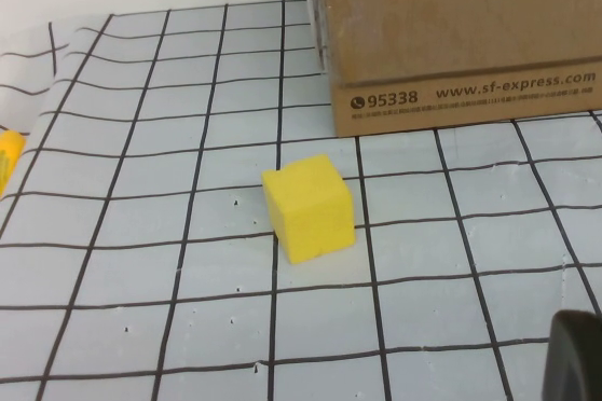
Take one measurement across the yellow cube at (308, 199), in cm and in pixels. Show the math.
Actual size ≈ 4.9 cm
Edge pixels: (296, 161), (325, 253)
Size in pixels = √((325 − 296)² + (253 − 161)²) = 96 px
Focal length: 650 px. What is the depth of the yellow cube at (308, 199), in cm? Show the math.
Depth = focal length × actual size ÷ size in pixels = 650 × 4.9 ÷ 96 = 33.2 cm
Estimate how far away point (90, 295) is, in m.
0.325
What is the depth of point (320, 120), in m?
0.427
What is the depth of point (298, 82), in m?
0.466
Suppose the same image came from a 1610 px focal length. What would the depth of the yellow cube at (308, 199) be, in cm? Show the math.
Depth = focal length × actual size ÷ size in pixels = 1610 × 4.9 ÷ 96 = 82.2 cm
